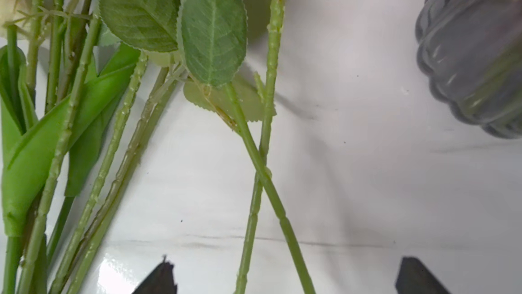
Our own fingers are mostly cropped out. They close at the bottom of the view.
gripper-closest of the white bud at pixel (3,2) and the green stem at pixel (166,81)	the green stem
